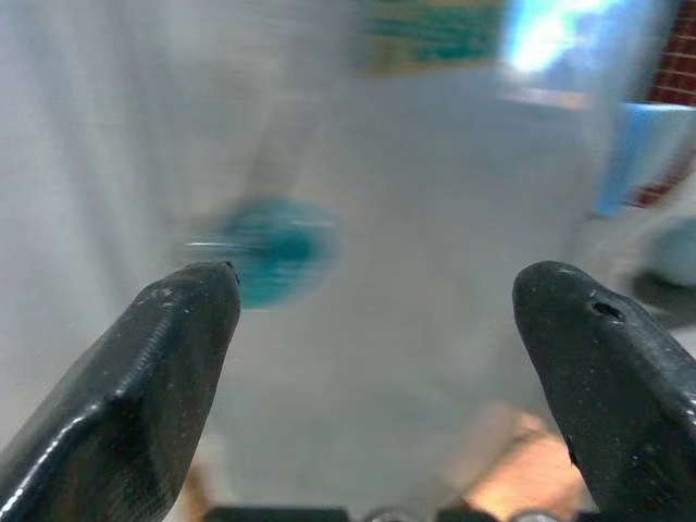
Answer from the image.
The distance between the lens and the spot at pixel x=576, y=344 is 7.7 cm.
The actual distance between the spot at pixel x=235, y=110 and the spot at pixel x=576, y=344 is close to 17.5 cm.
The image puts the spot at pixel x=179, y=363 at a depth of 6.8 cm.
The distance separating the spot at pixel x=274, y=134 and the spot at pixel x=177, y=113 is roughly 4.6 cm.
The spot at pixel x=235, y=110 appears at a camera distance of 20.0 cm.
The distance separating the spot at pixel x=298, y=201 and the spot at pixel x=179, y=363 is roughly 17.7 cm.
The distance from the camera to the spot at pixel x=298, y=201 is 23.8 cm.
